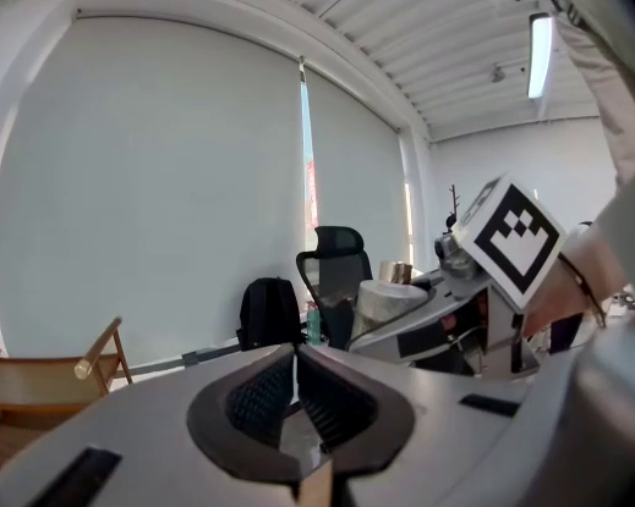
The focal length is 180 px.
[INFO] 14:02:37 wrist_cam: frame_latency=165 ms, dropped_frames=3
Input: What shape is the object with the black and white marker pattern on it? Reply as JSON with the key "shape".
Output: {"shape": "cube"}
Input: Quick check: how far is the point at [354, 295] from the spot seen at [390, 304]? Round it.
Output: 93 cm
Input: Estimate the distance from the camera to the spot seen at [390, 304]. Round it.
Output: 15 cm
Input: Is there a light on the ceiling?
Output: Yes, a long light is lit on the ceiling.
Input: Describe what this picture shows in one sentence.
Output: A wide-angle view past dark gripper fingers over a grey table shows a room with large window blinds, a black office chair, a black backpack, a wooden-framed chair and a device carrying a marker cube.
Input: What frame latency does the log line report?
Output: 165 ms
